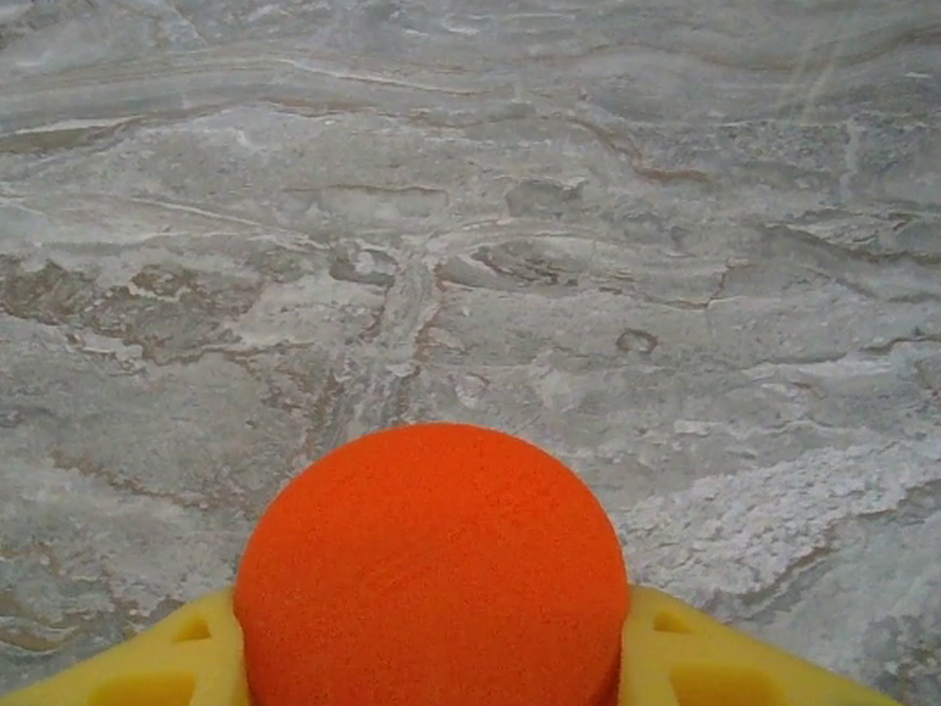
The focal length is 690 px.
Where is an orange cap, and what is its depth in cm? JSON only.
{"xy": [430, 593], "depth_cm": 8.4}
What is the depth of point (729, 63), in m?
0.332
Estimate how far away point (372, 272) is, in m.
0.260
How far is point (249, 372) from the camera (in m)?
0.236
